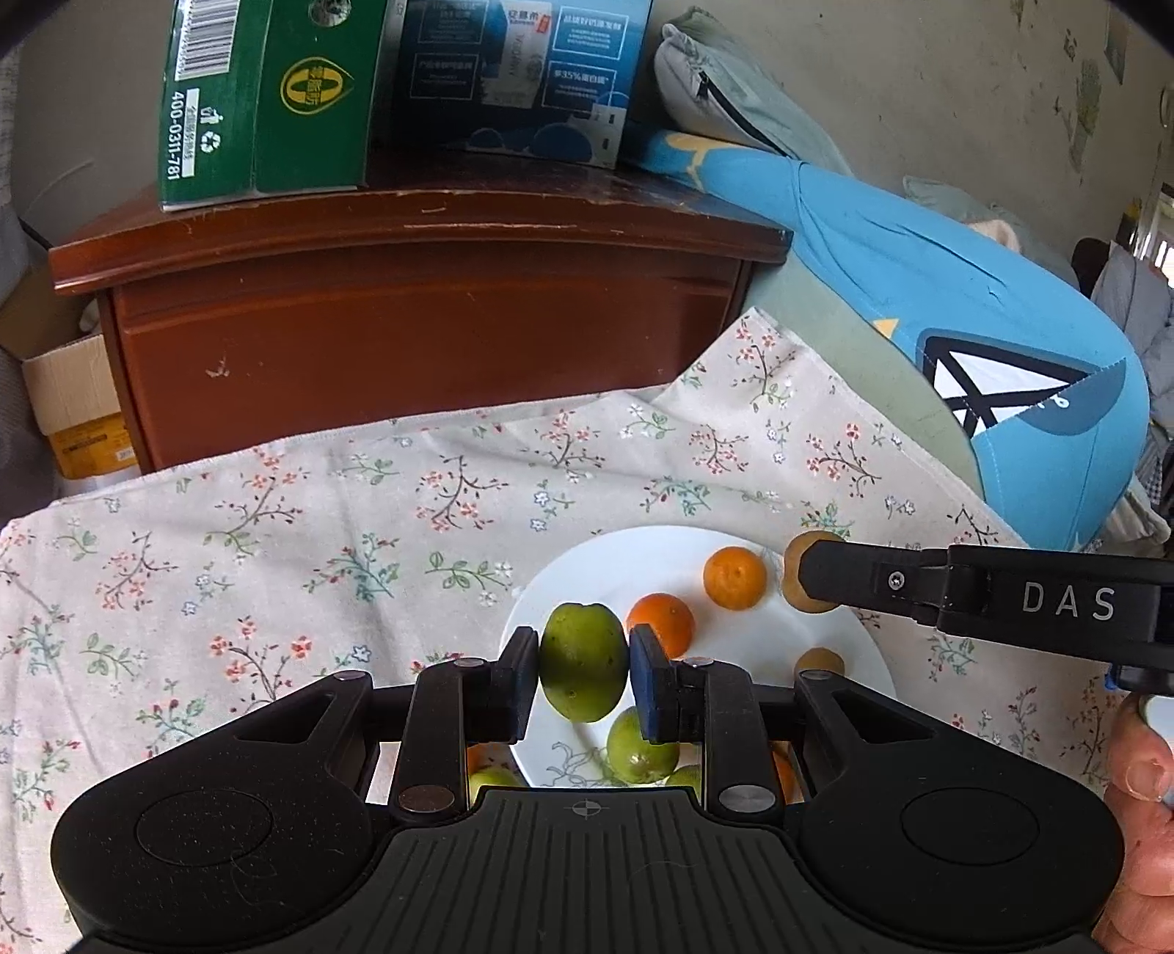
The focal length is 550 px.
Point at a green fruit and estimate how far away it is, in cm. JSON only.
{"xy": [585, 647], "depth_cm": 14.1}
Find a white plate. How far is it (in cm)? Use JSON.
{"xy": [617, 568], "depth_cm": 29.3}
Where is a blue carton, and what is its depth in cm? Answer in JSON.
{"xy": [519, 78], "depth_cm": 40.0}
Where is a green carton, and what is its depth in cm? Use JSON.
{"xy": [271, 87], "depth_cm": 16.9}
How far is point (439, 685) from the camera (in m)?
0.095
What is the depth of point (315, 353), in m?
0.289
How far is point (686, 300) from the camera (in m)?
0.389
